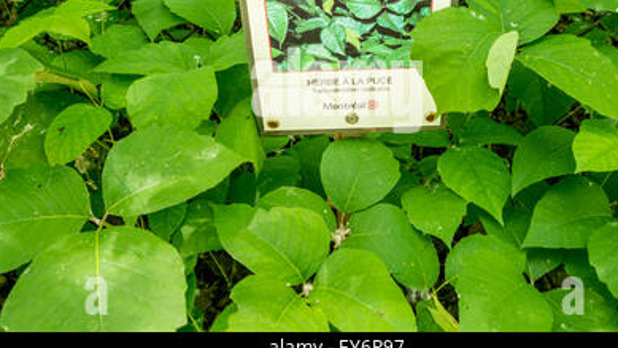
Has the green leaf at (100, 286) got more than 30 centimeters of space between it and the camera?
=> yep
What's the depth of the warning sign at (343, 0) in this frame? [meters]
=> 0.901 meters
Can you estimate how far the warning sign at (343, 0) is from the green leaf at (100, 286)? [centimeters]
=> 39.7 centimeters
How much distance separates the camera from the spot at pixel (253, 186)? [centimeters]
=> 100.3 centimeters
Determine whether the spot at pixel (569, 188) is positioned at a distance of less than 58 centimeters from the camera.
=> nope
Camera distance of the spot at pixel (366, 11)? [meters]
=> 0.905 meters
